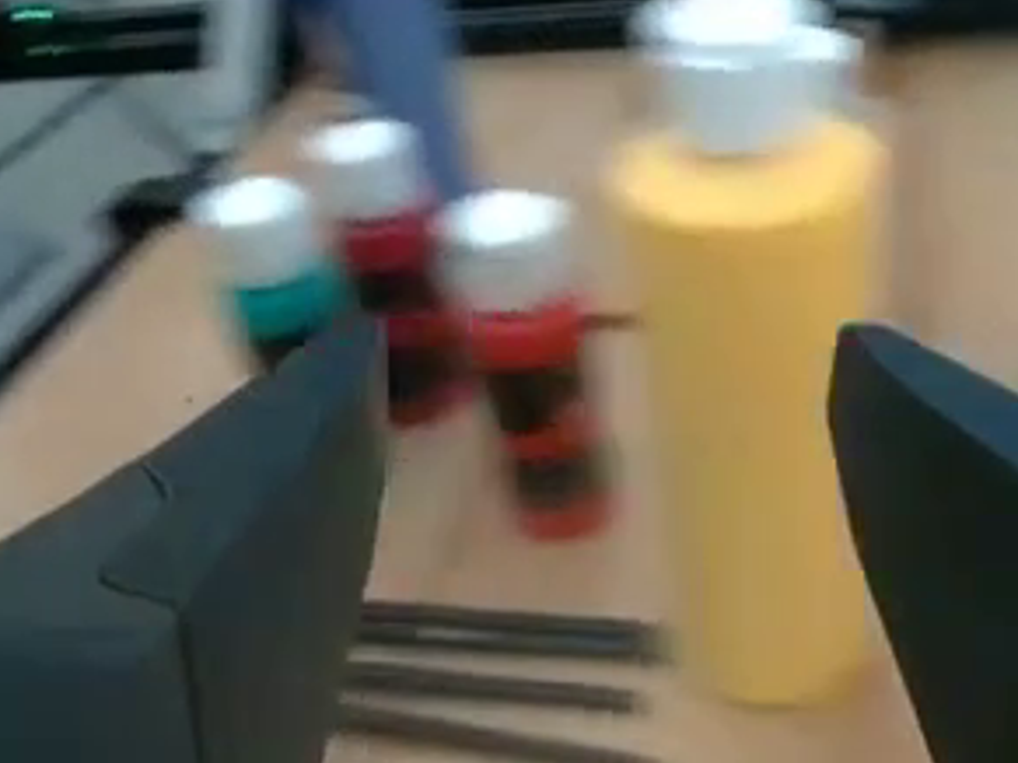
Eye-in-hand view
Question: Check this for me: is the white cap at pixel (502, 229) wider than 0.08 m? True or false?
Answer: false

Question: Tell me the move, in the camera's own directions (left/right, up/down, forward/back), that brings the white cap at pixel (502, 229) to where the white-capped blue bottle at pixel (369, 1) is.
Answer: left: 0.049 m, up: 0.084 m, forward: 0.124 m

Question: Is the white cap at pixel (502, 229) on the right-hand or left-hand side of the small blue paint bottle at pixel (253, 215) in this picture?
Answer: right

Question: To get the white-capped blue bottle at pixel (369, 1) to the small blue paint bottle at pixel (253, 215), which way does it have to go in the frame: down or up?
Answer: down

